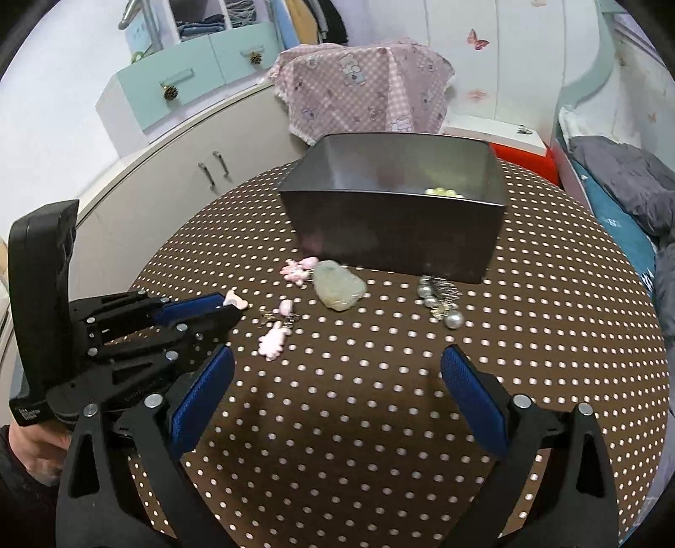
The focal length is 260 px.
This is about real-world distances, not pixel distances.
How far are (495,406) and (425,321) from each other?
0.312 feet

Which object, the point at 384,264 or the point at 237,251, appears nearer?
the point at 384,264

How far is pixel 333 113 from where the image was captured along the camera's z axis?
872mm

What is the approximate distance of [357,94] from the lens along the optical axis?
768 millimetres

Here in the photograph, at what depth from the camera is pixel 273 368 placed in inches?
6.12

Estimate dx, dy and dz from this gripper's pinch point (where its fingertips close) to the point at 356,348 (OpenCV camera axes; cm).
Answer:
(1.1, 0.8, 2.6)

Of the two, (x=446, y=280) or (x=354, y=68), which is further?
(x=354, y=68)

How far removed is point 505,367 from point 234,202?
31.8cm

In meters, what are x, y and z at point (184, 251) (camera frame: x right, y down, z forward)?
(-0.168, -0.026, 0.255)

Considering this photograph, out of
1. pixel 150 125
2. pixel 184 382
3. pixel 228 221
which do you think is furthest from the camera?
pixel 150 125

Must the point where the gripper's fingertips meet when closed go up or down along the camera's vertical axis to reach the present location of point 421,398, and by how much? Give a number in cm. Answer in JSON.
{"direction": "down", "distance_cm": 3.2}

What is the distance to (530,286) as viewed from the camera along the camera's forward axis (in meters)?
0.153

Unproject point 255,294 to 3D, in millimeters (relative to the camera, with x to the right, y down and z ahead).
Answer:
(-64, 15, 198)

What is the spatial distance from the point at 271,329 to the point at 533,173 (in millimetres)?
330

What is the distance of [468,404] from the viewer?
0.080 metres

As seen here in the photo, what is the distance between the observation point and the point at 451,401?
122 millimetres

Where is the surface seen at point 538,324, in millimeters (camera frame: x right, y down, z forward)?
(135, 33, 134)

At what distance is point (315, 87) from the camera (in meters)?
0.817

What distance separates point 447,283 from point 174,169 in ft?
2.511

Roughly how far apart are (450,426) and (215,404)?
11.6 centimetres

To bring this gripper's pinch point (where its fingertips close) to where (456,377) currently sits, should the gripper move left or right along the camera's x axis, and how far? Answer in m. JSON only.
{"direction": "right", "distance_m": 0.048}

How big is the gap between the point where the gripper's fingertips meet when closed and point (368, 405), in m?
0.039

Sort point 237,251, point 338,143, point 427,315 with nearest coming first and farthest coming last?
point 427,315, point 338,143, point 237,251

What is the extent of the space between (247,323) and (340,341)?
2.79 inches

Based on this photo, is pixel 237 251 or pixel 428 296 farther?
pixel 237 251

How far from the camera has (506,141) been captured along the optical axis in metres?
0.953

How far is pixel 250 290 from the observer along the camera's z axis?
201 mm
